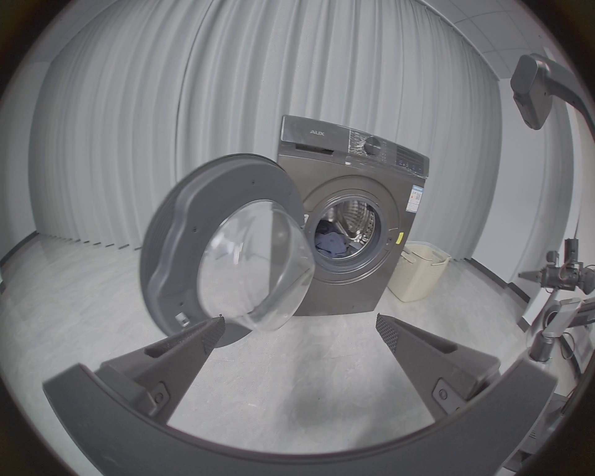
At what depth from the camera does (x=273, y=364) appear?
1.736ft

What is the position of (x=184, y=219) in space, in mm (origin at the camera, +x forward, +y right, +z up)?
(182, -146, 23)

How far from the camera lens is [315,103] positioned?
0.783 meters

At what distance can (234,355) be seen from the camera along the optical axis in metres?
0.536

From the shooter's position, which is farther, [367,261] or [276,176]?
[367,261]

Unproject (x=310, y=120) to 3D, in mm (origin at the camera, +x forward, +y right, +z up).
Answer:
(418, 39, 352)

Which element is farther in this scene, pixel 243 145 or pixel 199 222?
pixel 243 145

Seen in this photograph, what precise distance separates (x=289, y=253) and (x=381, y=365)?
0.683 metres

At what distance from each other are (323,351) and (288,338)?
168mm

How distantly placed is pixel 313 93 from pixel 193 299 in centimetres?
110.6

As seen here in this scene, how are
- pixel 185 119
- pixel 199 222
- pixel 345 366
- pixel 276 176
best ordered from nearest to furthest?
pixel 199 222, pixel 276 176, pixel 345 366, pixel 185 119

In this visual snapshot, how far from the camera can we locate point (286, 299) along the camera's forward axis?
32.7 cm

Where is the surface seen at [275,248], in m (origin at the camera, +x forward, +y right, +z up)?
(0.323, -0.043, -0.022)

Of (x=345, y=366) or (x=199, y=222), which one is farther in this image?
(x=345, y=366)

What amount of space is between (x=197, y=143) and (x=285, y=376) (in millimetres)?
1293

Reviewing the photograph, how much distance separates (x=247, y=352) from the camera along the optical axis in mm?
557

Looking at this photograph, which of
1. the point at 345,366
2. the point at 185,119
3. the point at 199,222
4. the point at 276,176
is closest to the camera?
the point at 199,222

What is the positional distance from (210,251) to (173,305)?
0.102 meters

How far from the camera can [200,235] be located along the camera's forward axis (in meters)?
0.207

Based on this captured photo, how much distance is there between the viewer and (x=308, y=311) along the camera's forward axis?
29.62 inches

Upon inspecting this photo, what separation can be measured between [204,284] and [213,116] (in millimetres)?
981

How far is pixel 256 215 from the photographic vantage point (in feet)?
0.934

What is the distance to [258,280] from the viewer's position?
0.286 meters
